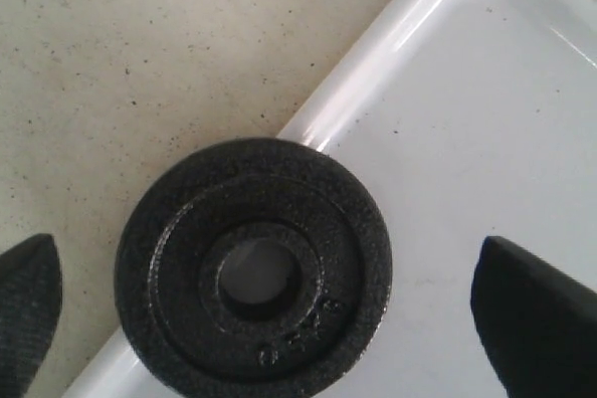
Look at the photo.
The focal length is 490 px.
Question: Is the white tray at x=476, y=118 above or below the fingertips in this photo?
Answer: above

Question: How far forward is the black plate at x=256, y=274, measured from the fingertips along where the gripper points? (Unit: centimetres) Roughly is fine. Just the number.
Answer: 5

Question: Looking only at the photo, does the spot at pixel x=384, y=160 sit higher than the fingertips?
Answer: yes

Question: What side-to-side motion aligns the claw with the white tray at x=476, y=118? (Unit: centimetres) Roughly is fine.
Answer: 8 to the right

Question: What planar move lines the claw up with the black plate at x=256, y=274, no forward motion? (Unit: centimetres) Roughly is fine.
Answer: 0 to the left and 3 down

